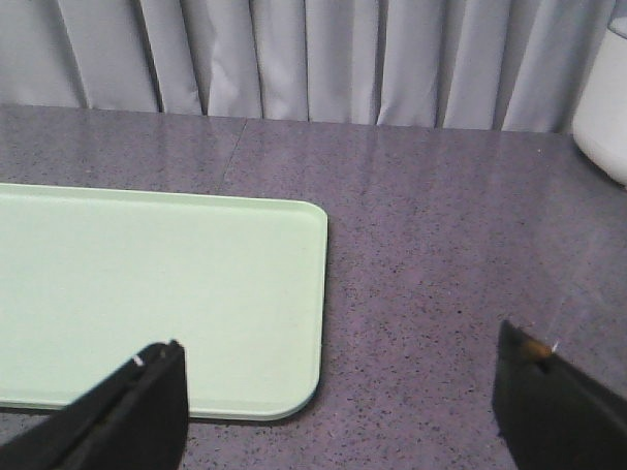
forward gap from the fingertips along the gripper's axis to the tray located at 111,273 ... 30 cm
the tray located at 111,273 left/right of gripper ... Left
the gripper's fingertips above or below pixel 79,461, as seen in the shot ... Above
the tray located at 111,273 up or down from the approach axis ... Down
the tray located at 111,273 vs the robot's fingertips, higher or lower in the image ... Higher
